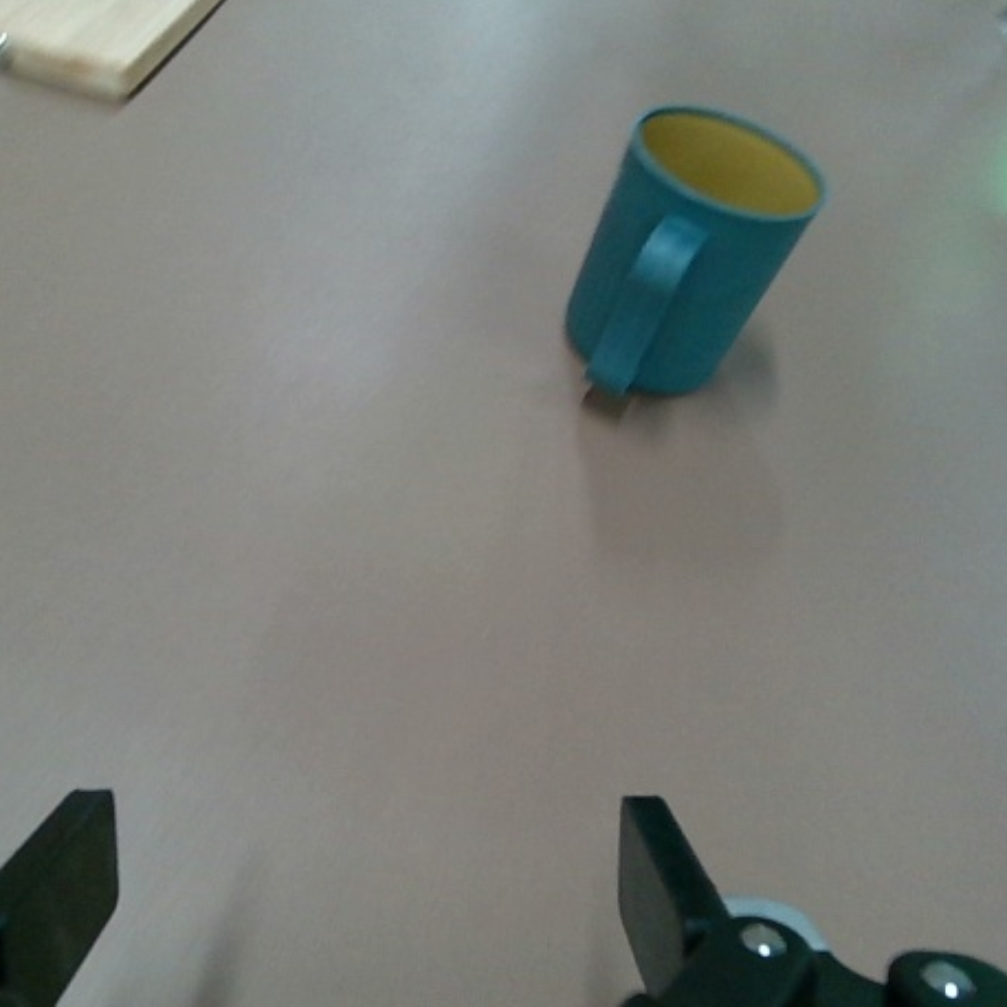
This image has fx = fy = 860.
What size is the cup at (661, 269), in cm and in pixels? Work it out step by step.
True span: about 13.6 cm
Opposite edges: (589, 382), (756, 123)
Apparent span = sqrt((756 - 589)^2 + (382 - 123)^2) = 308 px
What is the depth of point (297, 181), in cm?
43.2
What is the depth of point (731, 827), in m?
0.254
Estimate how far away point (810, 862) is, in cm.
25.2
